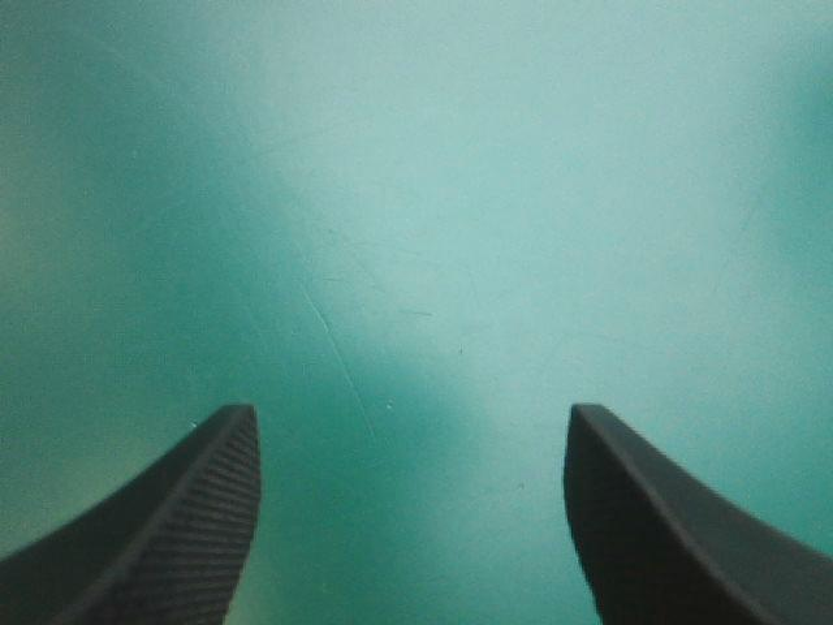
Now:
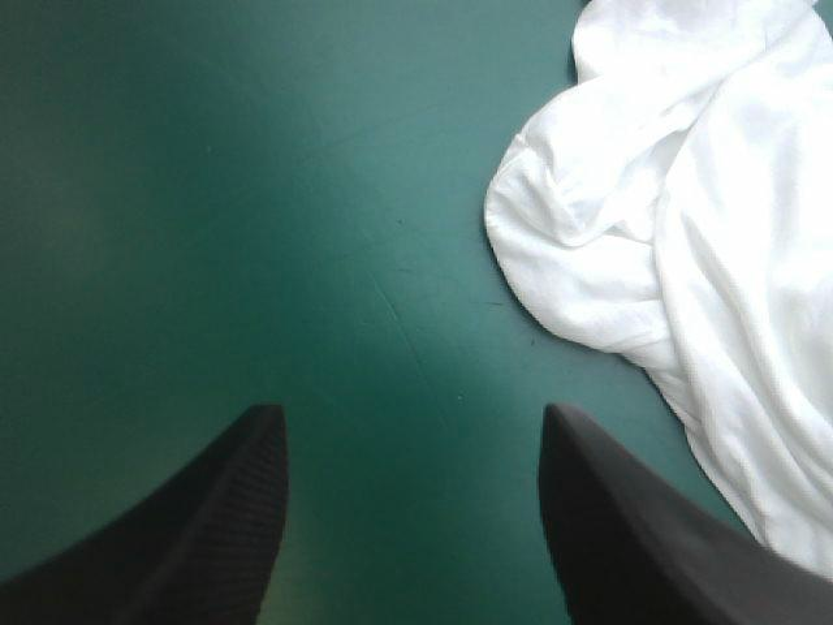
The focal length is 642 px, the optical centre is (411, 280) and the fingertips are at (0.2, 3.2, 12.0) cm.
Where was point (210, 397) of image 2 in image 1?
[133, 410]
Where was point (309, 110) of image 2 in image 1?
[239, 117]
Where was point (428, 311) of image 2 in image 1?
[358, 321]
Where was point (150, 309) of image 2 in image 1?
[68, 319]
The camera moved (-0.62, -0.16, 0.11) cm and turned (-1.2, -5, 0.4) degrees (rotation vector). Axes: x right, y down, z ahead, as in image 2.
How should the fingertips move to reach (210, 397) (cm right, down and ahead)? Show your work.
In image 1: (133, 410)
Lens distortion: small, but the parallax is too slight for a reliable depth
Depth ≈ 29.6 cm
Right of the camera = (x - centre x) · depth / focal length = (210 - 411) · 29.6 / 642 = -9.3 cm
Down from the camera = (y - centre y) · depth / focal length = (397 - 280) · 29.6 / 642 = 5.4 cm
Offset = (right, down, depth) - fingertips = (-9.3, 5.4, 29.6) - (0.2, 3.2, 12.0) = (-9.5, 2.2, 17.6) cm
Between the fingers? no
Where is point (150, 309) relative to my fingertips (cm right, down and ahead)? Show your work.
In image 1: (68, 319)
Lens distortion: small
With the camera's turn undone = (68, 319) rotated by (1.2, 5, -0.4) degrees = (138, 306)
Parallax in x = 138 - 150 = -12 px
Pixels from centre = 138 - 411 = -273 px
Depth = (focal length · move right - pixels from centre · move ahead) / parallax = (642 · (-0.62) - (-273) · 0.11) / (-12) = (-398.04 - (-30.03)) / (-12) = -368.01 / (-12) = 30.7 cm
Right of the camera = (x - centre x) · depth / focal length = (150 - 411) · 30.7 / 642 = -12.5 cm
Down from the camera = (y - centre y) · depth / focal length = (309 - 280) · 30.7 / 642 = 1.4 cm
Offset = (right, down, depth) - fingertips = (-12.5, 1.4, 30.7) - (0.2, 3.2, 12.0) = (-12.7, -1.8, 18.7) cm
Between the fingers? no
